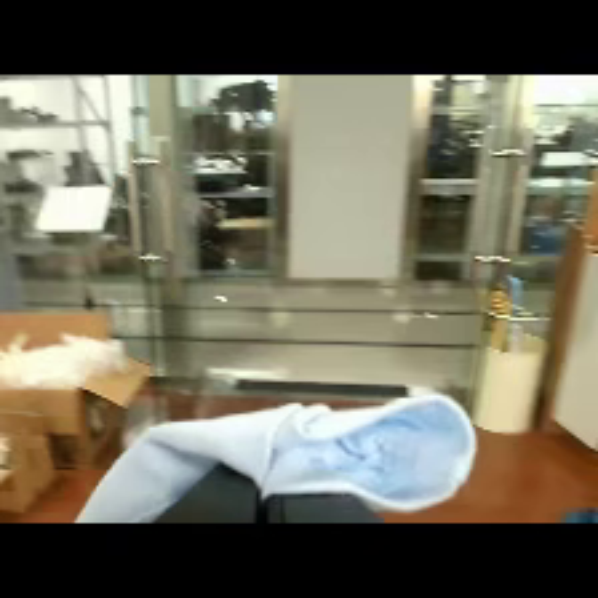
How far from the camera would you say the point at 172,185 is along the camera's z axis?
1.153 metres

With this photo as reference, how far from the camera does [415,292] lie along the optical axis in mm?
1176

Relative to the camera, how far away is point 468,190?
1.099 m

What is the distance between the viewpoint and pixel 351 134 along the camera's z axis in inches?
42.70

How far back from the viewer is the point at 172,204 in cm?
116.7

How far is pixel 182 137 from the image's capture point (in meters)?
1.121

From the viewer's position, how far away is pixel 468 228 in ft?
3.679

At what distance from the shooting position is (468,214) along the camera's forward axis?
1.113 metres
